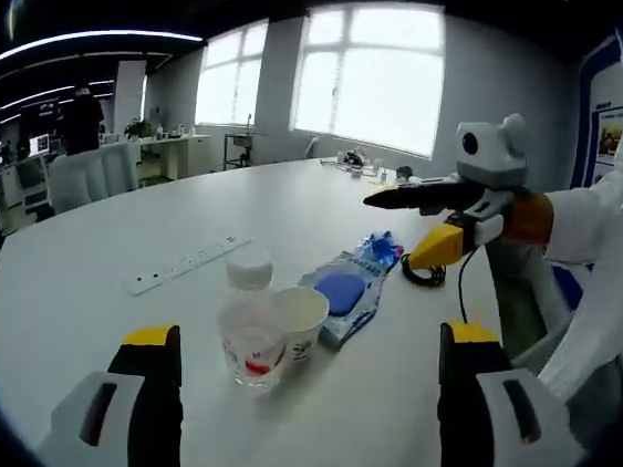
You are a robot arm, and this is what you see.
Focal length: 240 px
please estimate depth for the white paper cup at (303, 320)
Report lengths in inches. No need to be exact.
About 10 inches from the camera.
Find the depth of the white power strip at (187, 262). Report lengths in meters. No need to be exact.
The depth is 0.41 meters.
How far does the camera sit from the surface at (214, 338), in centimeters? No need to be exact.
The depth is 28 centimeters.
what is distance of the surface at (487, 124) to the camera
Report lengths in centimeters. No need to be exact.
I'd estimate 16 centimeters.
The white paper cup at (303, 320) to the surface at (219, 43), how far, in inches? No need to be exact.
Somewhere around 187 inches.
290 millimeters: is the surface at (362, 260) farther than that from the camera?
yes
